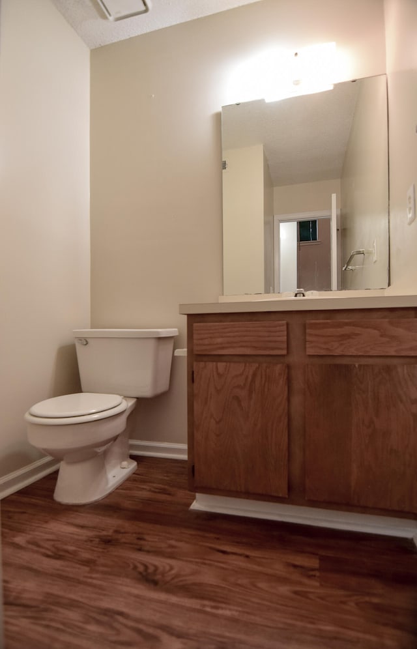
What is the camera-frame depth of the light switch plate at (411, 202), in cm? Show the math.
Opposite edges: (411, 185), (410, 224)
Real size across the line of sight ≈ 14.1 cm
Apparent size = √((411 - 410)² + (224 - 185)²) = 39 px
Focal length ≈ 340 px
Depth = focal length × real size / apparent size = 340 × 14.1 / 39 = 122.9 cm
